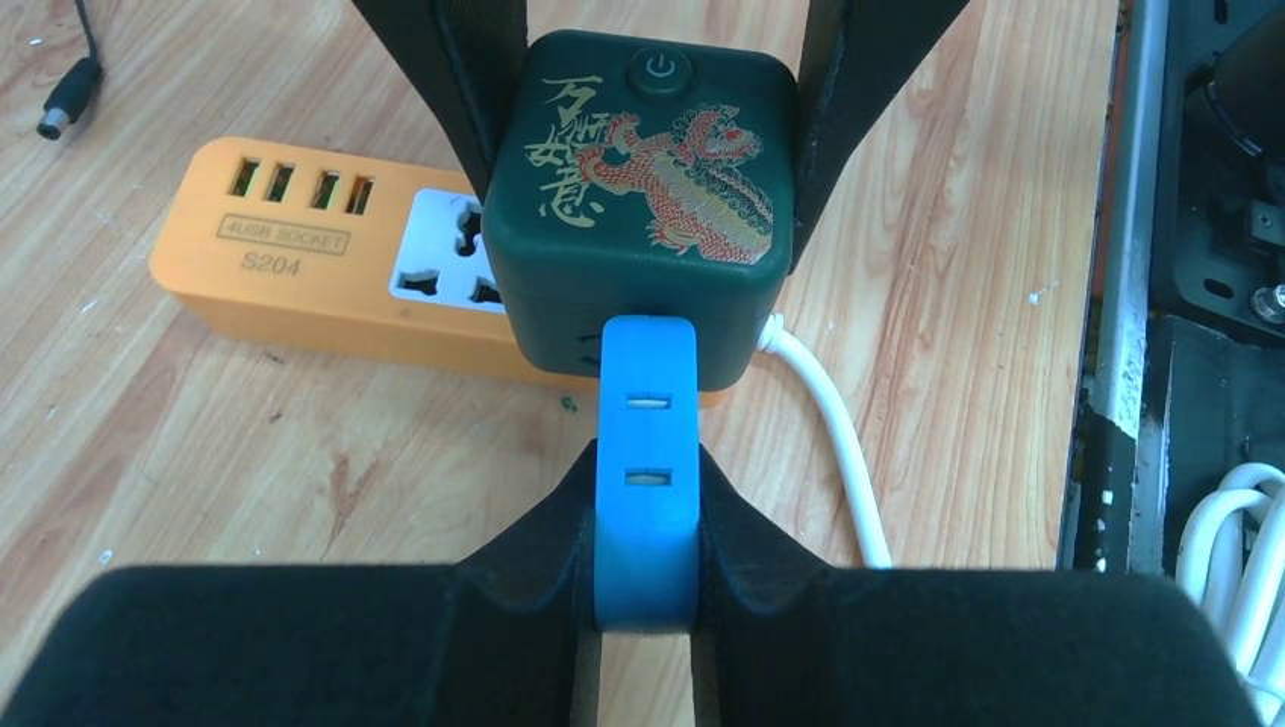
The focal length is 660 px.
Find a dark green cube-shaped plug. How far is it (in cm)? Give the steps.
Pixel: (640, 196)
Endpoints: (488, 192), (791, 228)
Span in pixels = √((791 - 488)² + (228 - 192)²) = 305 px
Actual span ≈ 5.4 cm
Depth = focal length · actual span / span in pixels = 660 · 5.4 / 305 = 11.7 cm
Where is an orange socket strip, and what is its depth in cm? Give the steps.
Pixel: (279, 243)
Endpoints: (368, 355), (397, 162)
Span in pixels = √((397 - 368)² + (355 - 162)²) = 195 px
Actual span ≈ 5.5 cm
Depth = focal length · actual span / span in pixels = 660 · 5.5 / 195 = 18.6 cm
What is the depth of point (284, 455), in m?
0.182
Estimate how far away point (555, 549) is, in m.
0.085
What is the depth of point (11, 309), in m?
0.188
